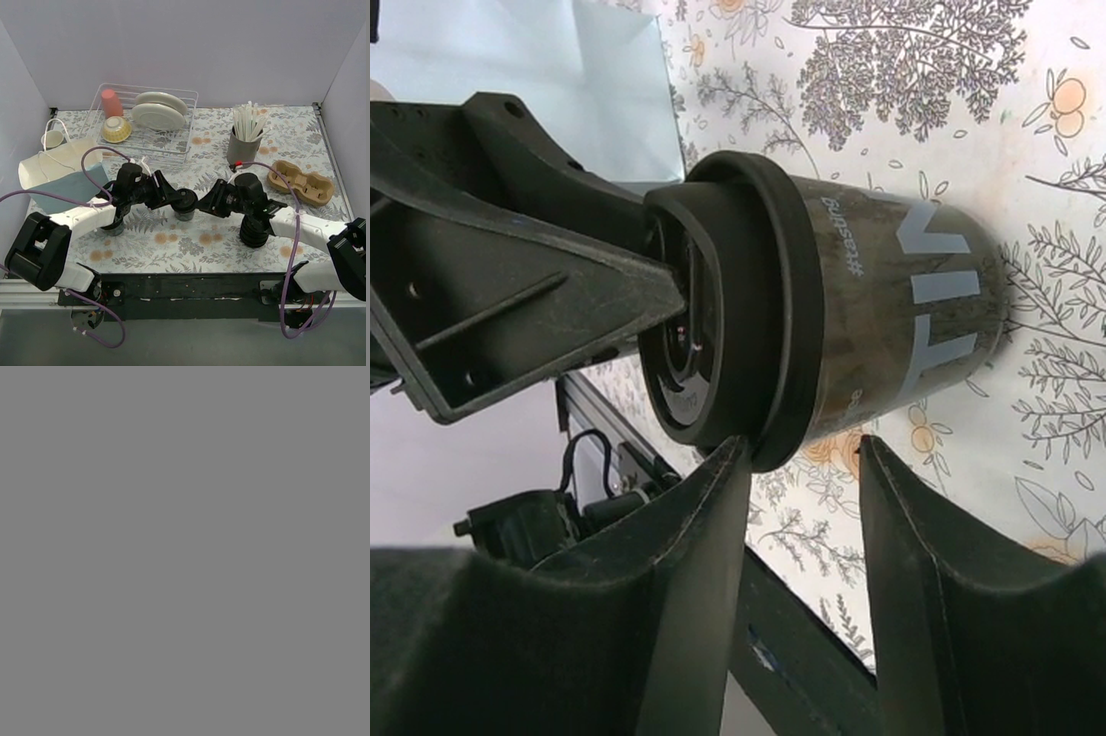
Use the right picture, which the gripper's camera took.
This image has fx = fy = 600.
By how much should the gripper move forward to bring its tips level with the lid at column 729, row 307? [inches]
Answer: 0.7 inches
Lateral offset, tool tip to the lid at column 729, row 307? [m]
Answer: 0.017 meters left
